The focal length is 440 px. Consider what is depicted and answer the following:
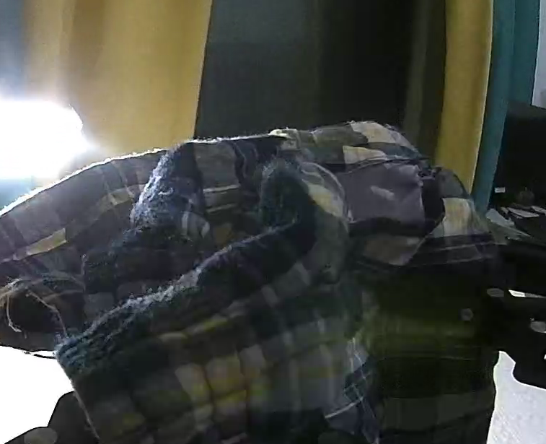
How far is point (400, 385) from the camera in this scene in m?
0.151

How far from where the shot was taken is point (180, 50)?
0.506 metres

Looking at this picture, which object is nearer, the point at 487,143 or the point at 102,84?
the point at 102,84

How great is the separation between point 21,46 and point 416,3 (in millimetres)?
875

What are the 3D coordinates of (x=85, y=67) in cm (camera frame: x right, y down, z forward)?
(-20.4, -17.8, 44.7)

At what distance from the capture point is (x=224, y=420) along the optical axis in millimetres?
70

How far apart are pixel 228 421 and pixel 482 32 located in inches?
39.38

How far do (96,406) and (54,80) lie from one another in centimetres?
37.9

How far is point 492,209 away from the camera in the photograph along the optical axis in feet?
4.594

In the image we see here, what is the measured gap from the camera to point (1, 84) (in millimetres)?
320

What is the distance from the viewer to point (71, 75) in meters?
0.439

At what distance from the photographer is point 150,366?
0.212ft

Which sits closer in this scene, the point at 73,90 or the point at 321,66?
the point at 73,90

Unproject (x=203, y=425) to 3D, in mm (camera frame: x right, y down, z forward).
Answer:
(-11, 34, 67)

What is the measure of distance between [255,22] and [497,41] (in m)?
0.649

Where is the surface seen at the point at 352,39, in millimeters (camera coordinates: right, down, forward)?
(181, -387, 888)

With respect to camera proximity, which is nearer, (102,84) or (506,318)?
(506,318)

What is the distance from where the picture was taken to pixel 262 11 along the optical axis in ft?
2.510

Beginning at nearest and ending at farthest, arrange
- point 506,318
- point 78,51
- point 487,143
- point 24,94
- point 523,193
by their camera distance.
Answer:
point 506,318, point 24,94, point 78,51, point 487,143, point 523,193

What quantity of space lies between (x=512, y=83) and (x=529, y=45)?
18.2cm

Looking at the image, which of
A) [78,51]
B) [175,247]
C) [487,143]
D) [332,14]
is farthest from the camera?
[487,143]

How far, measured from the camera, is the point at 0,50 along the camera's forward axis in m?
0.308
